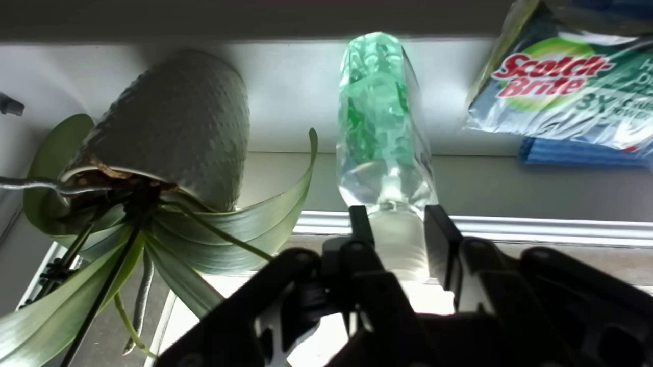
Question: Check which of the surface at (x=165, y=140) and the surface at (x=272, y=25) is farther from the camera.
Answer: The surface at (x=272, y=25).

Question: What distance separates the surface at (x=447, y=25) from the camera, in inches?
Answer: 8.4 in.

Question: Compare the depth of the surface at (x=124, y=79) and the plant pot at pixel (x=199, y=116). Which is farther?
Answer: The surface at (x=124, y=79).

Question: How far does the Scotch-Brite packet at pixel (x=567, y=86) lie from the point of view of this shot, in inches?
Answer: 8.0 in.

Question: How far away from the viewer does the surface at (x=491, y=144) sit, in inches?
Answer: 10.9 in.

